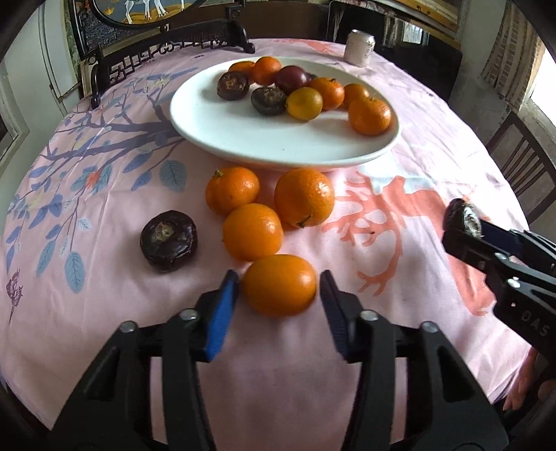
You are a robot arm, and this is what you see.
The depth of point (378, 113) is 17.4 centimeters.
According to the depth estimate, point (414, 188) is 17.6 centimeters from the camera.
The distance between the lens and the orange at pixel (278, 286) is 9.9 centimeters.
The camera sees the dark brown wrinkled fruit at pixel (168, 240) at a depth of 11.8 centimeters.
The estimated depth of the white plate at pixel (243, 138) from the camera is 18.7 centimeters.
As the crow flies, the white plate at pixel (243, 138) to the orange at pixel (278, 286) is 14.3 centimeters.
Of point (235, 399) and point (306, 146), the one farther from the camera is point (306, 146).
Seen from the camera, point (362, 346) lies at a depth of 6.5 centimeters.
